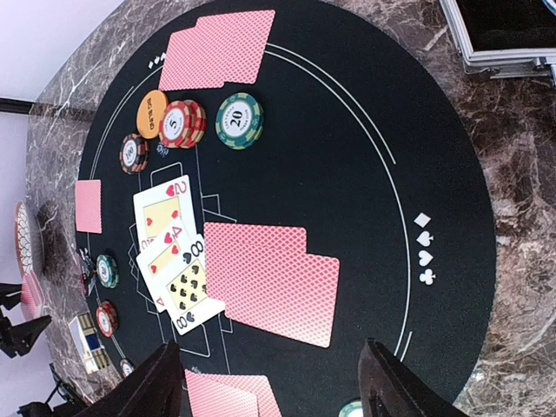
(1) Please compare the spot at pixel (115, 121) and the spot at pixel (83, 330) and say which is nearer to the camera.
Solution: The spot at pixel (115, 121)
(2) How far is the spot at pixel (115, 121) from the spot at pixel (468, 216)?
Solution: 35.4 cm
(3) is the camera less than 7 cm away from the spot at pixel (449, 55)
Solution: No
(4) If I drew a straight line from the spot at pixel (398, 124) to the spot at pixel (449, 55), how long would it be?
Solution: 5.6 cm
